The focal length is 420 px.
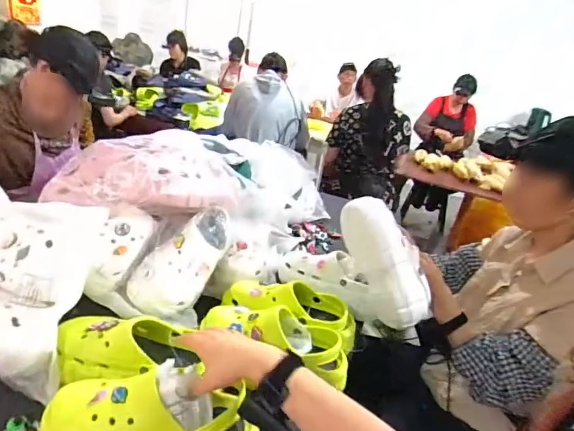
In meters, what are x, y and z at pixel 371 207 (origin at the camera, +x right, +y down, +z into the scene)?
(0.161, -0.016, 0.803)

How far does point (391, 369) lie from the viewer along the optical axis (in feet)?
4.531

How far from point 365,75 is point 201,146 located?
154.4 centimetres

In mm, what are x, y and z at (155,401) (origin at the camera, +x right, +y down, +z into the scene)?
(-156, 221, 503)

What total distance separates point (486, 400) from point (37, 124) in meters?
1.439

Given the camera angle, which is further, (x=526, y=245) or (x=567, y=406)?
(x=526, y=245)

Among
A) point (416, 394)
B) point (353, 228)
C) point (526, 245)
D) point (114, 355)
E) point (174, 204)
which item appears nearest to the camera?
point (114, 355)

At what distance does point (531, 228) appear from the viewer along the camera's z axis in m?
0.933

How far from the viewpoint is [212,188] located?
83.8cm

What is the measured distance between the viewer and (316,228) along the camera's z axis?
1.280m

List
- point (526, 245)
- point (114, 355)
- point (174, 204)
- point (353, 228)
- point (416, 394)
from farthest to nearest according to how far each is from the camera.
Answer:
point (416, 394) → point (526, 245) → point (353, 228) → point (174, 204) → point (114, 355)

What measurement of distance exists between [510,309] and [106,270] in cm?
79.9

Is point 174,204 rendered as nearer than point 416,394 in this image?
Yes

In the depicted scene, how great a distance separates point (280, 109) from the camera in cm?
223.4

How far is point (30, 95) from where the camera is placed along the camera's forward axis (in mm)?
1300

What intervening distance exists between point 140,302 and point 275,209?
48.4 cm

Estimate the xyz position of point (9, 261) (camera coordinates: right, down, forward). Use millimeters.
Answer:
(-410, 69, 625)

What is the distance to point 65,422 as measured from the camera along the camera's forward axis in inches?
19.69

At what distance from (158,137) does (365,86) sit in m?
1.633

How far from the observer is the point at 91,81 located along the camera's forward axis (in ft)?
4.361

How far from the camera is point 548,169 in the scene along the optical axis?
0.831 m

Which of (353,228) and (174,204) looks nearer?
(174,204)

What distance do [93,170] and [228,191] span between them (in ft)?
0.852
